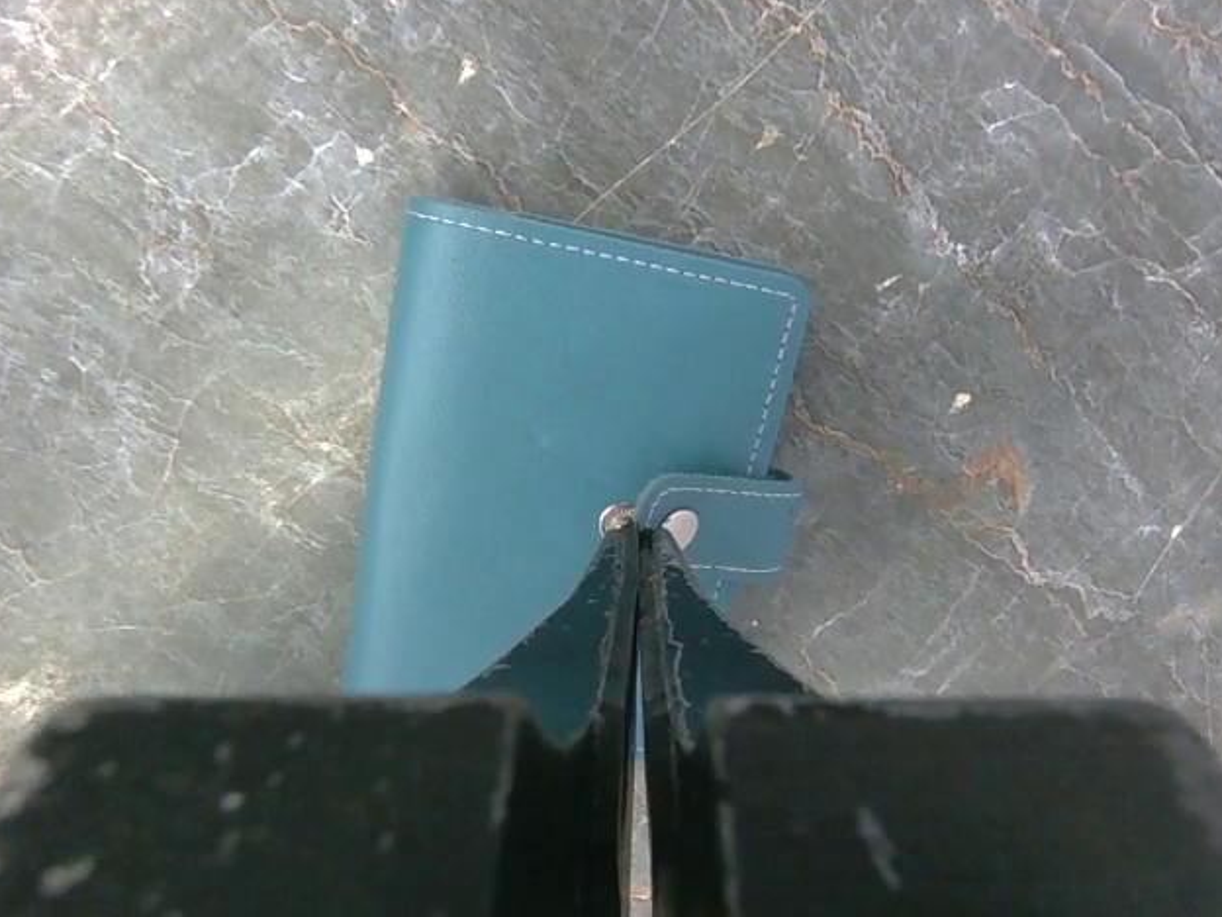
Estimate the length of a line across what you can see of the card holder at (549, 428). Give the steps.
Real size ≈ 8.1 cm
Edge pixels: (373, 443), (797, 502)
Apparent size = √((797 - 373)² + (502 - 443)²) = 428 px
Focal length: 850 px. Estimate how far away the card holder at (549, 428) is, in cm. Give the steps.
Depth = focal length × real size / apparent size = 850 × 8.1 / 428 = 16.1 cm
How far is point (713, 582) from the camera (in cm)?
17.1
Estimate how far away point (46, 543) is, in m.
0.164
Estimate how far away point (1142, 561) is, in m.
0.212
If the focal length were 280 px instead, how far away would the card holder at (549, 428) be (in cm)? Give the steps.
Depth = focal length × real size / apparent size = 280 × 8.1 / 428 = 5.3 cm
